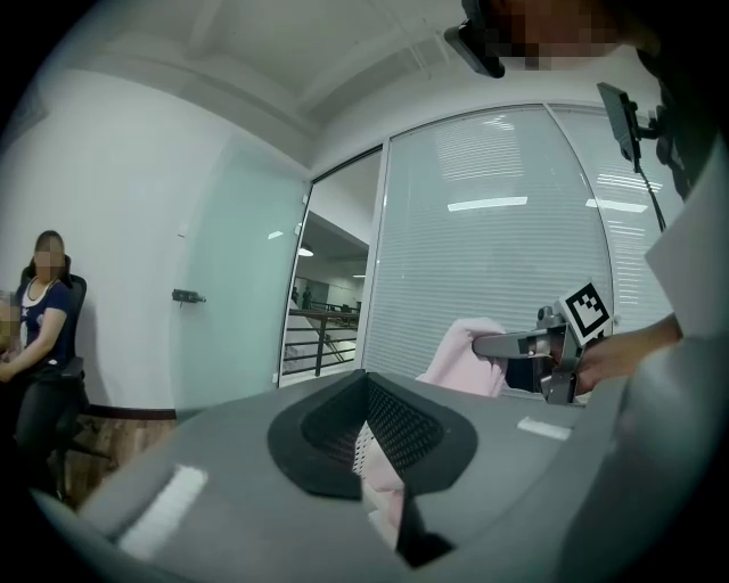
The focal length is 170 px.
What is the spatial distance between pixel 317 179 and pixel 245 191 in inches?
30.21

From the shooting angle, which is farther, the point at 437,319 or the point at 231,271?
the point at 231,271

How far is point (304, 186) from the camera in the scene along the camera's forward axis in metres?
1.604

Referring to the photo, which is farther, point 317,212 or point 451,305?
point 317,212

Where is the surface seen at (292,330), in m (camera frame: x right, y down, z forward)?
(-0.851, 0.493, 1.920)

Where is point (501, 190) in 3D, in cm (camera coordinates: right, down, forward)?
(64.0, -46.0, 60.9)

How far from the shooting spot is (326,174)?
1548 millimetres

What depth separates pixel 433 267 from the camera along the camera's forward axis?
76.9 cm

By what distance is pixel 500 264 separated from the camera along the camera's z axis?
1.952 ft

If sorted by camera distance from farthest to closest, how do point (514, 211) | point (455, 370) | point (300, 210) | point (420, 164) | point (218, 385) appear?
point (300, 210) → point (218, 385) → point (420, 164) → point (514, 211) → point (455, 370)

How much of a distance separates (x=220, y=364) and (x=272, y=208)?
1.411 m

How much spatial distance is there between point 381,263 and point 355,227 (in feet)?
6.059

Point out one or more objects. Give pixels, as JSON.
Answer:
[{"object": "pink garment", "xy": [386, 486]}]

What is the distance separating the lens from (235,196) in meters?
1.103

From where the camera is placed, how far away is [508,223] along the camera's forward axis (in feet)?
1.924

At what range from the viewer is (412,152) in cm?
93.2

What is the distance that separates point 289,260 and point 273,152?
110.4 centimetres

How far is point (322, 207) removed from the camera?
207.8 centimetres
